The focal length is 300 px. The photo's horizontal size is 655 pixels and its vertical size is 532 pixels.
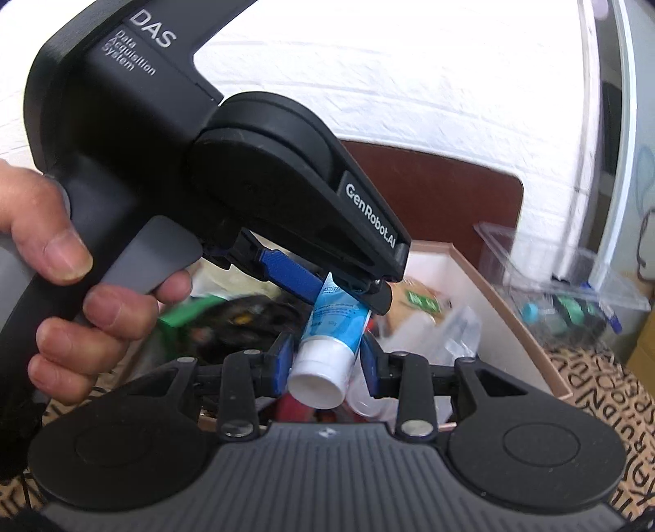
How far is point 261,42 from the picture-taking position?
405mm

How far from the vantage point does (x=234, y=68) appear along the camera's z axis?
42.1 cm

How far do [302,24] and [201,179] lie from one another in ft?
1.65

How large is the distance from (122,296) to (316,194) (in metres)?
0.07

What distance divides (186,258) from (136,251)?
0.02 metres

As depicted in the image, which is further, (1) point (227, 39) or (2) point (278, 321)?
(1) point (227, 39)

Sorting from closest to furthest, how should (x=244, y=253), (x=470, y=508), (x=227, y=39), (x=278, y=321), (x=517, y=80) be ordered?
(x=470, y=508), (x=244, y=253), (x=278, y=321), (x=227, y=39), (x=517, y=80)

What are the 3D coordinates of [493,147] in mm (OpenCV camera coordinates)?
(317, -234, 495)

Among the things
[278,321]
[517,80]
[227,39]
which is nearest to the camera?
[278,321]

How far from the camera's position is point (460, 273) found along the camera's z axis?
349 mm

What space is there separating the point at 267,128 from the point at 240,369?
0.07 metres

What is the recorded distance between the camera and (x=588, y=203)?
0.53 metres

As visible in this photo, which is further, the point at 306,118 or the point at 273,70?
the point at 273,70

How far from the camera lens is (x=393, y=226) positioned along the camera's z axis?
0.11 metres

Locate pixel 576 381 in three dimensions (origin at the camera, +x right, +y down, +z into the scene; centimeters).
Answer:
(35.0, 16.1, 30.5)

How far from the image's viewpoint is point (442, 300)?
35.8cm

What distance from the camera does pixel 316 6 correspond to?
0.38 meters

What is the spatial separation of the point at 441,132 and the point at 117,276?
1.784ft

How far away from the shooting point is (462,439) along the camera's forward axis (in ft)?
0.17

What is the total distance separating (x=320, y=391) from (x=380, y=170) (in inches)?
16.54

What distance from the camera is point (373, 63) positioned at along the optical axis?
432mm

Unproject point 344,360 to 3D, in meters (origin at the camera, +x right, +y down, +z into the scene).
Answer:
(0.006, 0.038, 0.120)

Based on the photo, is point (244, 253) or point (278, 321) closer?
point (244, 253)
